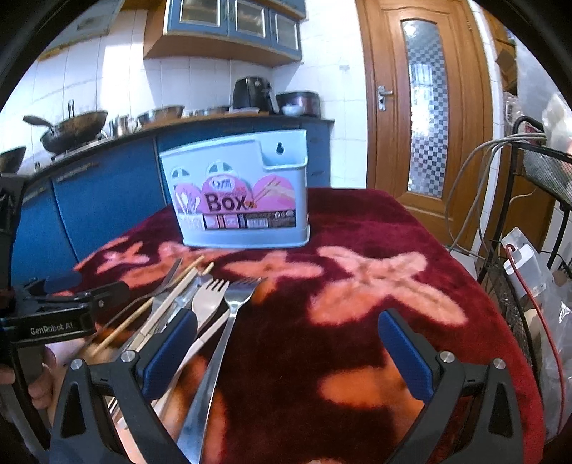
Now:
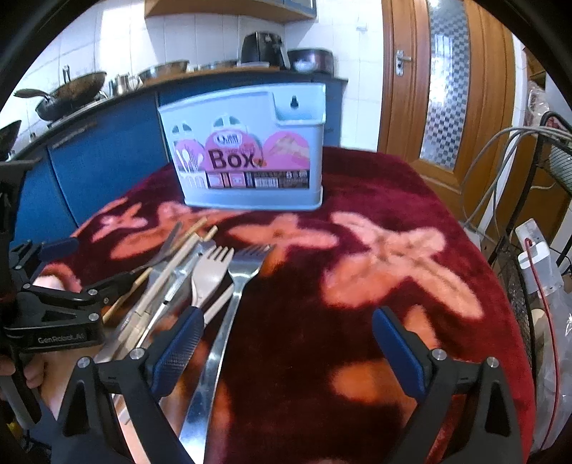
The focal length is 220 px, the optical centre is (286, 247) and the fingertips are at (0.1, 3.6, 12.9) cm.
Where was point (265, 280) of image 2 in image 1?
[257, 306]
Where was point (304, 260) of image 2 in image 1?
[292, 288]
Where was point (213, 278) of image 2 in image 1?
[211, 306]
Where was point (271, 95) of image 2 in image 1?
[258, 143]
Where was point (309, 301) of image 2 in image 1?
[296, 321]
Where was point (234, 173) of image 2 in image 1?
[228, 215]
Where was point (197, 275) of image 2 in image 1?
[196, 303]
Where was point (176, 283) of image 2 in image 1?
[177, 309]
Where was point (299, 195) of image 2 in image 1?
[287, 233]
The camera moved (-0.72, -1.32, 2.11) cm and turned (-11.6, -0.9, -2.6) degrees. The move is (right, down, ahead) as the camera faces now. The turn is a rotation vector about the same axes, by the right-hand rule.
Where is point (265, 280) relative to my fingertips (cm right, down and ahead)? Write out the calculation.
Match in image 1: (257, 306)
Lens distortion: too large to triangulate
Estimated depth ~ 16.4 cm
Right of the camera = (x - centre x) * depth / focal length = (265 - 286) * 16.4 / 220 = -1.6 cm
Down from the camera = (y - centre y) * depth / focal length = (280 - 247) * 16.4 / 220 = 2.5 cm
Offset = (right, down, depth) - fingertips = (-1.6, 2.5, 16.4) - (0.1, 3.6, 12.9) = (-1.7, -1.1, 3.5) cm
If I closed now, would that point be between the fingertips? no
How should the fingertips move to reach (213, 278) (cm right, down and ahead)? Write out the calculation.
Match in image 1: (211, 306)
Lens distortion: too large to triangulate
Estimated depth ~ 15.9 cm
Right of the camera ~ -5.6 cm
Down from the camera ~ 2.3 cm
Offset = (right, down, depth) - fingertips = (-5.6, 2.3, 15.9) - (0.1, 3.6, 12.9) = (-5.7, -1.3, 3.0) cm
If I closed now, would that point be between the fingertips? no
